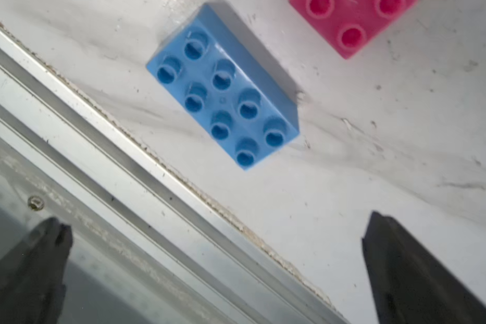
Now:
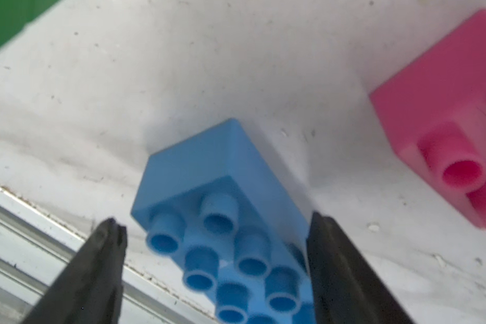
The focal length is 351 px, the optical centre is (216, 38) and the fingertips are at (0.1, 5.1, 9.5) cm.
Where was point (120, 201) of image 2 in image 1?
[128, 76]
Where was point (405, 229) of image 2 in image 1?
[320, 95]
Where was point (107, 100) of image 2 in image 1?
out of view
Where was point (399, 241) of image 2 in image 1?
[318, 106]
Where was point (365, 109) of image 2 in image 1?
out of view
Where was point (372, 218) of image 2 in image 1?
[298, 87]
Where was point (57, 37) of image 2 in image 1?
out of view
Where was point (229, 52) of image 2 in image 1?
out of view
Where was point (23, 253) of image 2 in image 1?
[54, 129]
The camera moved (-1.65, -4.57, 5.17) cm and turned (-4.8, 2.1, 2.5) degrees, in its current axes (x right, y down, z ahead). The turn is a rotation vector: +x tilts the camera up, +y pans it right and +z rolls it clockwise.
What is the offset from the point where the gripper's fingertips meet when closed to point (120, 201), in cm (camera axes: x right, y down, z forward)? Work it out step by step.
Same point in image 1: (128, 76)
Lens distortion: small
Corrected for the turn = (128, 76) rotated by (4.8, -2.1, -2.5) degrees = (116, 51)
Disparity in y = 51 - 201 = -150 px
Pixels from centre = 51 - 38 = 13 px
Depth = (focal length * move down - pixels from centre * move ahead) / disparity = (351 * (-4.57) - 13 * 5.17) / (-150) = (-1604.07 - 67.21) / (-150) = -1671.28 / (-150) = 11.1 cm
Right of the camera ≈ -3.0 cm
Down from the camera ≈ 4.8 cm
From the fingertips = (right, down, depth) - fingertips = (-3.0, 4.8, 11.1) - (0.1, 5.1, 9.5) = (-3.1, -0.3, 1.6) cm
Between the fingers? no
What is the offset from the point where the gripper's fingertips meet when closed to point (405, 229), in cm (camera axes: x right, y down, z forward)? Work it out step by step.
Same point in image 1: (320, 95)
Lens distortion: small
Corrected for the turn = (320, 95) rotated by (4.8, -2.1, -2.5) degrees = (307, 61)
Disparity in y = 61 - 229 = -168 px
Pixels from centre = 61 - 38 = 23 px
Depth = (focal length * move down - pixels from centre * move ahead) / disparity = (351 * (-4.57) - 23 * 5.17) / (-168) = (-1604.07 - 118.91) / (-168) = -1722.98 / (-168) = 10.3 cm
Right of the camera ≈ 5.6 cm
Down from the camera ≈ 5.3 cm
From the fingertips = (right, down, depth) - fingertips = (5.6, 5.3, 10.3) - (0.1, 5.1, 9.5) = (5.5, 0.2, 0.8) cm
Between the fingers? no
